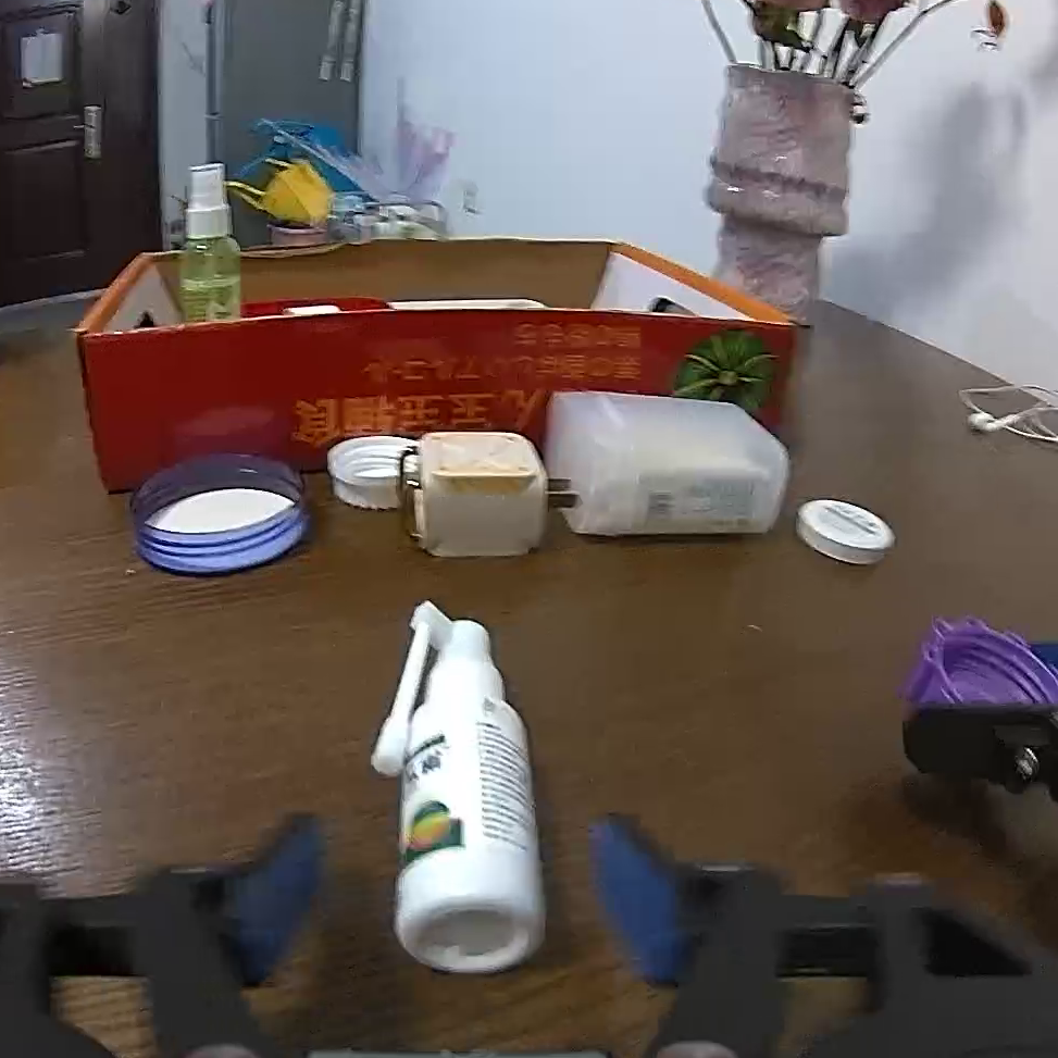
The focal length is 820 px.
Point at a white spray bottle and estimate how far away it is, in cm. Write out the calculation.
Position in the image: (469, 806)
Opposite edges: (399, 795), (533, 778)
Apparent size = sqrt((533 - 399)**2 + (795 - 778)**2) = 135 px
Physical size ~ 2.7 cm
Depth = focal length * physical size / apparent size = 820 * 2.7 / 135 = 16.4 cm
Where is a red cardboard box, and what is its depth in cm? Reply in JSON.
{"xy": [433, 393], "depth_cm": 32.7}
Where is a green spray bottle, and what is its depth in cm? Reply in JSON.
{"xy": [204, 262], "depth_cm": 37.8}
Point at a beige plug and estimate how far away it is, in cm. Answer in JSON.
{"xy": [478, 506], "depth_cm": 27.3}
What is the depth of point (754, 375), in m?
0.357
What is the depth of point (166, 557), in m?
0.268
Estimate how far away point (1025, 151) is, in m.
0.518
